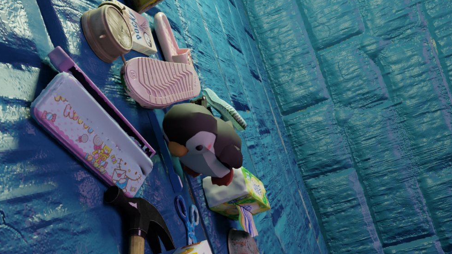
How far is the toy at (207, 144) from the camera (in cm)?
81.3
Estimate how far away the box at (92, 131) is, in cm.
59.9
